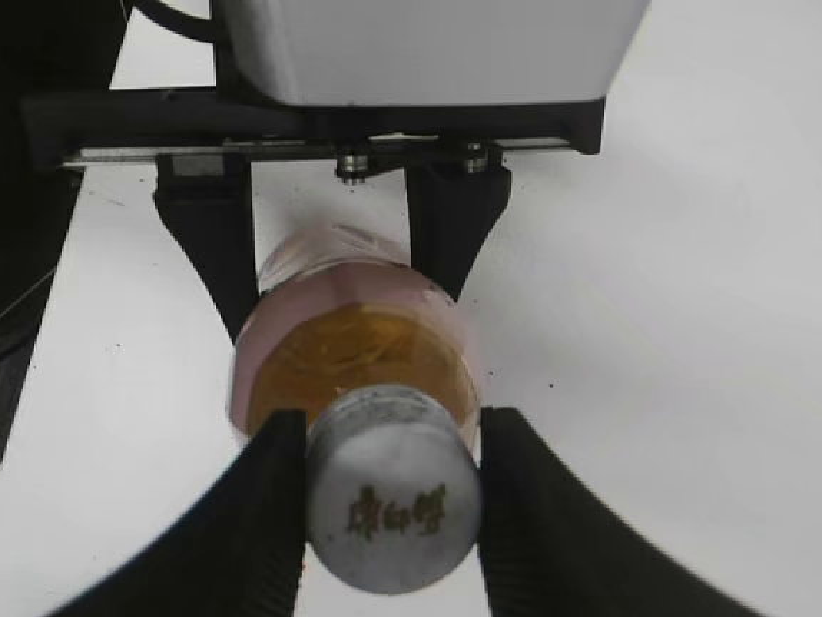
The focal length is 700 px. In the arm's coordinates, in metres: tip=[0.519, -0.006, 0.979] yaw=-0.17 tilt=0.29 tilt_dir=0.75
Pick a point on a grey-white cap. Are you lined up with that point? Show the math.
Grey-white cap: pixel (394, 504)
Spot straight below the gripper: (396, 464)
Offset right in the image ≈ -0.003 m
Offset up in the image ≈ 0.000 m
Image right, in the arm's axes = (cos(yaw), sin(yaw)) = (cos(-0.17), sin(-0.17)) = (0.986, -0.169)
Image up, in the arm's axes = (-sin(yaw), cos(yaw)) = (0.169, 0.986)
Move = offset right × image right + offset up × image up = -0.003 × (0.986, -0.169) + 0.000 × (0.169, 0.986) = (-0.003, 0.001) m
New position = tip + move = (0.519, -0.006) + (-0.003, 0.001) = (0.516, -0.005) m
Length of the move = √((-0.003)² + 0.001²) = 0.003 m
Lined up (within 0.02 m)? 0.003 < 0.02, so yes
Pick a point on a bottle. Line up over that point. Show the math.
Bottle: pixel (355, 351)
Spot straight below the gripper: (396, 464)
Offset right in the image ≈ -0.003 m
Offset up in the image ≈ 0.014 m
Image right, in the arm's axes = (cos(yaw), sin(yaw)) = (cos(-0.17), sin(-0.17)) = (0.986, -0.169)
Image up, in the arm's axes = (-sin(yaw), cos(yaw)) = (0.169, 0.986)
Move = offset right × image right + offset up × image up = -0.003 × (0.986, -0.169) + 0.014 × (0.169, 0.986) = (-0.001, 0.014) m
New position = tip + move = (0.519, -0.006) + (-0.001, 0.014) = (0.518, 0.008) m
Length of the move = √((-0.001)² + 0.014²) = 0.014 m
Lined up already (within 0.02 m)? 0.014 < 0.02, so yes
